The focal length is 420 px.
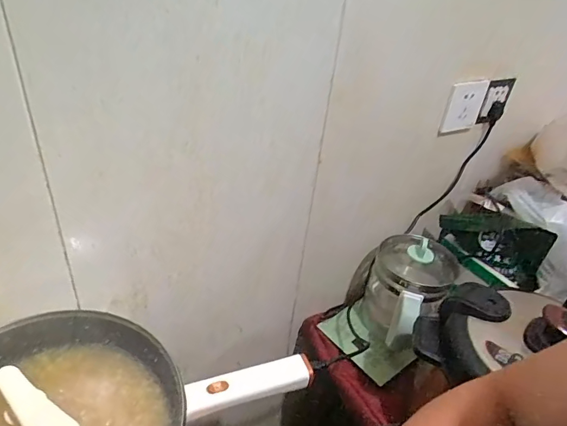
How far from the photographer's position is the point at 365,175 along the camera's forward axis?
2.754 ft

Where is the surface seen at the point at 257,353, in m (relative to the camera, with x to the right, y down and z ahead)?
(-0.055, 0.290, 0.862)

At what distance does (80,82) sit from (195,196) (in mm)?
209

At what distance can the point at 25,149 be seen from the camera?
473 millimetres

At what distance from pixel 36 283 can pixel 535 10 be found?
0.831 m

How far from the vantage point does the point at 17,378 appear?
41.9 centimetres

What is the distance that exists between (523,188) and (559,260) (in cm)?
13.7

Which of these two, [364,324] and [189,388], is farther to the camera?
[364,324]

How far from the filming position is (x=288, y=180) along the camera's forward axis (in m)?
0.708

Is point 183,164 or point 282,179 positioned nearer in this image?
point 183,164

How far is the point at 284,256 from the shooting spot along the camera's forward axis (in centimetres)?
73.9

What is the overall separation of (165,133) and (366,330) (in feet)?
1.815

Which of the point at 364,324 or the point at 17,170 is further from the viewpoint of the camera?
the point at 364,324

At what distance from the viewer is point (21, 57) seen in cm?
43.3

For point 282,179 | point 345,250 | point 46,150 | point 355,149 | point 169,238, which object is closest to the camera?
point 46,150

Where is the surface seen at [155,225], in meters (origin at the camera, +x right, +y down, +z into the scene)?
(-0.187, 0.018, 0.601)

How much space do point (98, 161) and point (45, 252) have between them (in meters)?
0.161

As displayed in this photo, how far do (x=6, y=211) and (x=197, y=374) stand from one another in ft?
1.542

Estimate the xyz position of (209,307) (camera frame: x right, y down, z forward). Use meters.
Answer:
(-0.134, 0.169, 0.743)

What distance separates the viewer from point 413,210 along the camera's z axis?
2.929 ft

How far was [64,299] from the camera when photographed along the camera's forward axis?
1.998 ft

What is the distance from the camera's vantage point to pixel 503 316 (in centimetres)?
58.9

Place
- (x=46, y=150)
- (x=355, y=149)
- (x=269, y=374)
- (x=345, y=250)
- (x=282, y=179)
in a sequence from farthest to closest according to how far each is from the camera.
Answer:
(x=345, y=250) → (x=355, y=149) → (x=282, y=179) → (x=269, y=374) → (x=46, y=150)
